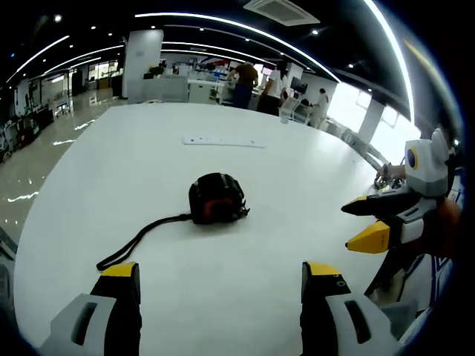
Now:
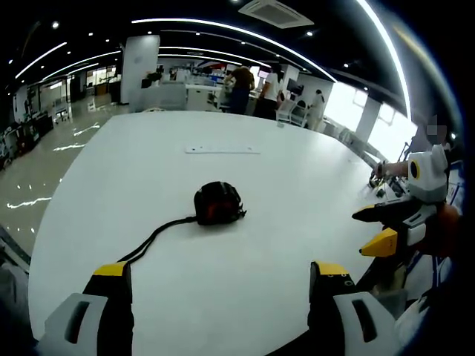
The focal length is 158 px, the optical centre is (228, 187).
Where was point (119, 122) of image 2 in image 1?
[117, 112]
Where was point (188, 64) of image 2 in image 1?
[191, 60]
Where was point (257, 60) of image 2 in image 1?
[260, 58]
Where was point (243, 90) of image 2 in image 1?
[246, 87]
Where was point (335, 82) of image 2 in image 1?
[338, 82]
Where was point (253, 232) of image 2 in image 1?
[256, 233]
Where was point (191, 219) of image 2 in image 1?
[185, 217]
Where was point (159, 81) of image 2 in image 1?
[161, 75]
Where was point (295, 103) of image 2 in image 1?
[299, 101]
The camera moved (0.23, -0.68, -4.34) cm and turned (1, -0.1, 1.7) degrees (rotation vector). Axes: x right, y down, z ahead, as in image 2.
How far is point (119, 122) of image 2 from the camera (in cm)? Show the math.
Same point in image 1: (117, 112)
Lens distortion: too large to triangulate
Depth ≈ 67.0 cm
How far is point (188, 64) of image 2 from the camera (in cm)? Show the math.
Same point in image 1: (191, 60)
Lens distortion: too large to triangulate
Depth ≈ 470.0 cm
